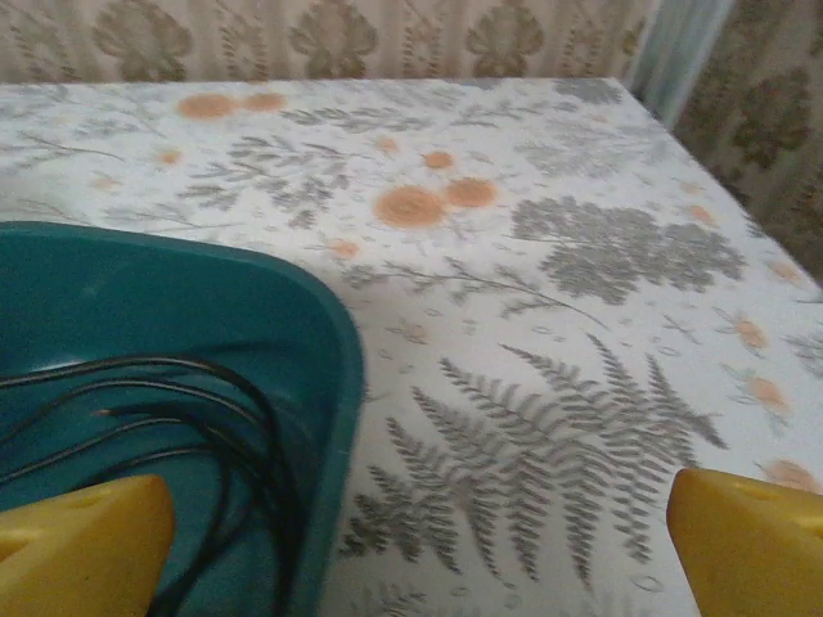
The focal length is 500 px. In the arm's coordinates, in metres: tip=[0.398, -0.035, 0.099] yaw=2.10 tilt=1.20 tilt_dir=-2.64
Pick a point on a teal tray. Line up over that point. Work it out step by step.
Teal tray: at (194, 275)
Going straight down, the gripper lands at: (403, 612)
Offset right in the image ≈ -0.072 m
Offset up in the image ≈ 0.085 m
Image right, in the arm's axes = (cos(yaw), sin(yaw)) = (cos(2.10), sin(2.10)) = (-0.505, 0.863)
Image up, in the arm's axes = (-sin(yaw), cos(yaw)) = (-0.863, -0.505)
Move = offset right × image right + offset up × image up = -0.072 × (-0.505, 0.863) + 0.085 × (-0.863, -0.505) = (-0.037, -0.105) m
Goal = tip + move = (0.398, -0.035) + (-0.037, -0.105) = (0.361, -0.140) m
Length of the move = √((-0.037)² + (-0.105)²) = 0.111 m
Lined up before moving (within 0.02 m)? 0.111 ≥ 0.02, so no
